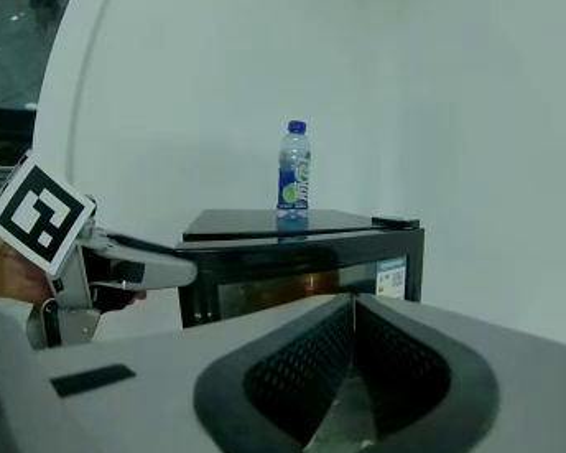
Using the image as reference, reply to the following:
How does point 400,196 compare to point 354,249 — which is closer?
point 354,249

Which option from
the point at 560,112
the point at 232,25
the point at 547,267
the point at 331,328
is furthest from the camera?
the point at 232,25

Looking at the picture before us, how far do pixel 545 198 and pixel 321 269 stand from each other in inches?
24.18

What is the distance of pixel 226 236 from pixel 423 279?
0.736m

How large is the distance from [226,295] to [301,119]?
66.3 cm

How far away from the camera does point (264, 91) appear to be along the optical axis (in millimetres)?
720

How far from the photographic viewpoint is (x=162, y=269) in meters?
0.245

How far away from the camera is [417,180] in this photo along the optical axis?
758mm

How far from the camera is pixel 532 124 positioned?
39.6 cm

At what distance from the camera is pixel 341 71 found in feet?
2.701

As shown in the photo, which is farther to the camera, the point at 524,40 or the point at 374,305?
the point at 524,40

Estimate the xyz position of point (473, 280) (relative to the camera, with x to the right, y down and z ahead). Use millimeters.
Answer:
(559, 195, 621)

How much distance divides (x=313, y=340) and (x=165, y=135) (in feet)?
2.253

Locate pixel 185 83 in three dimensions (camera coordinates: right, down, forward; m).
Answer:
(-0.289, -0.372, 0.624)

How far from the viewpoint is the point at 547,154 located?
37.9 cm

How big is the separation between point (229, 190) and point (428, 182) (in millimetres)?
633

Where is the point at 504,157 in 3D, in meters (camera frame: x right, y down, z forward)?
(0.597, -0.170, 0.485)

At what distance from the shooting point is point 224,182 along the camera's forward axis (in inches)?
28.34

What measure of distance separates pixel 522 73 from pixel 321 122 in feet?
2.204

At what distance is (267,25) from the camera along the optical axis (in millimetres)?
676

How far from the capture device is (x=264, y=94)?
2.367 ft

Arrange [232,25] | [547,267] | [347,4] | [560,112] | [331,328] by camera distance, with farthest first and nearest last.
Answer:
[347,4] → [232,25] → [547,267] → [560,112] → [331,328]

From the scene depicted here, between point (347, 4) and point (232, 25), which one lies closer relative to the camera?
point (232, 25)
